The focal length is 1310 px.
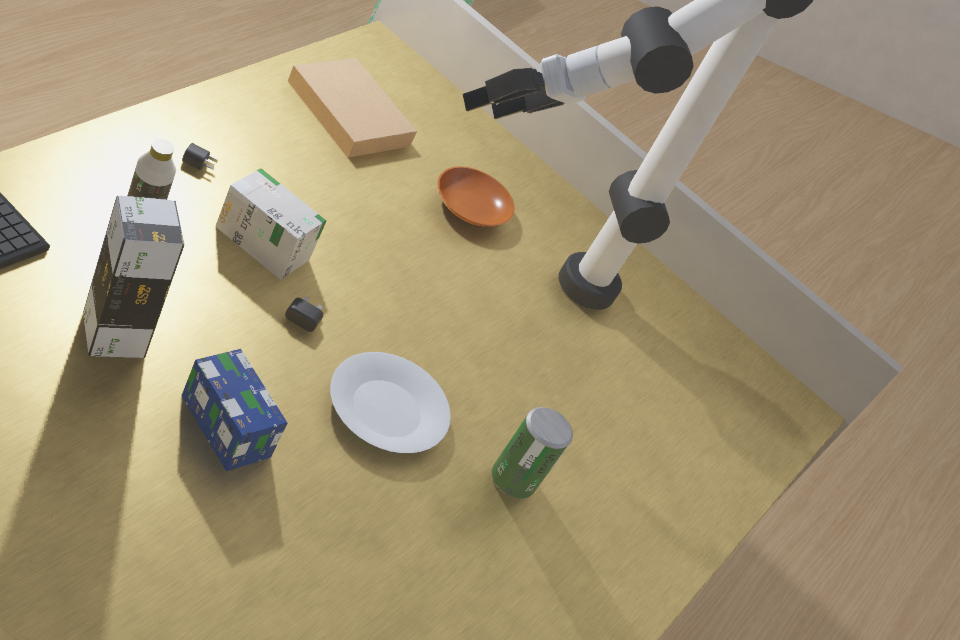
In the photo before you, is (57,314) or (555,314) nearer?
(57,314)

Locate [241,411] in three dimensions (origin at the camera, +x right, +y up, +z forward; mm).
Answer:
(-284, -109, 1564)

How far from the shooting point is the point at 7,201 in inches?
67.70

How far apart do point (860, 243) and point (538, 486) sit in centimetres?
256.2

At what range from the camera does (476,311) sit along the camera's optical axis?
196.3 centimetres

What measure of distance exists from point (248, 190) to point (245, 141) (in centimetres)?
22.3

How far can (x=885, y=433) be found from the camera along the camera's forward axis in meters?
3.424

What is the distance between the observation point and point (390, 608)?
5.085ft

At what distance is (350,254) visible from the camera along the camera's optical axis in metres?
1.937

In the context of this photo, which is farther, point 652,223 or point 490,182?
point 490,182

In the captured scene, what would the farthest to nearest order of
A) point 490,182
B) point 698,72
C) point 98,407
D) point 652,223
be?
point 490,182, point 652,223, point 698,72, point 98,407

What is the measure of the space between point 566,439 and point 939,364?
2.388m

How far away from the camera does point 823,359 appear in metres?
2.126

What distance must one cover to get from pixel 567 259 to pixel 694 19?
524mm

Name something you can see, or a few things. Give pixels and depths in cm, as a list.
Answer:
- bottle [154,172]: 175.4 cm
- plate [390,402]: 176.5 cm

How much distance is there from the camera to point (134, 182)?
177.6cm

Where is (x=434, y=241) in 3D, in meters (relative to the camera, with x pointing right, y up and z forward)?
(-0.070, 0.122, 2.033)

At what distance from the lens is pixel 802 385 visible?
2161 millimetres
